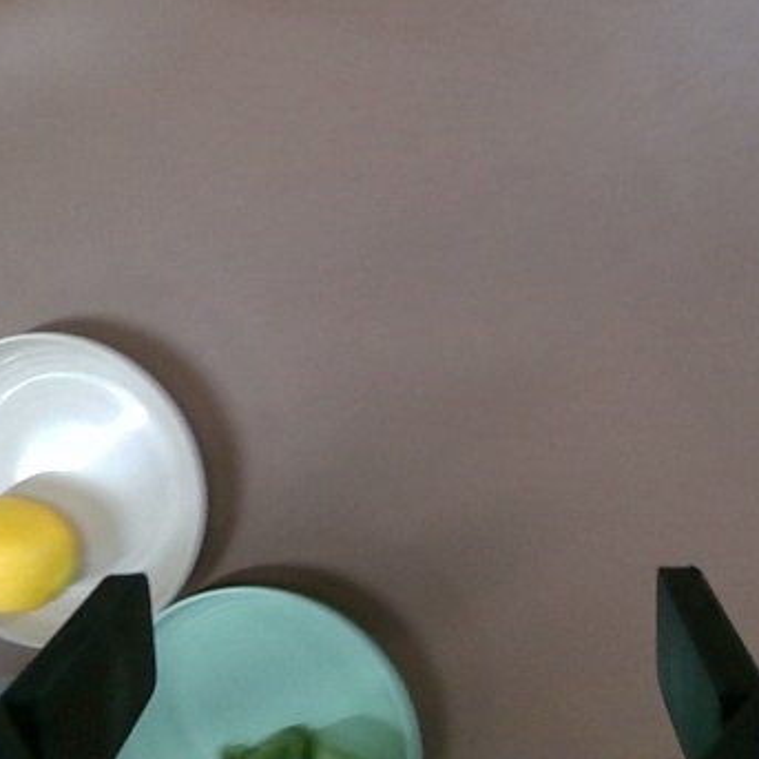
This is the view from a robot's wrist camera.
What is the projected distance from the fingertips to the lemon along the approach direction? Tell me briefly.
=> About 30.2 centimetres.
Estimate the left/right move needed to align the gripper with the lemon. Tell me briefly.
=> Roughly 24.3 centimetres left.
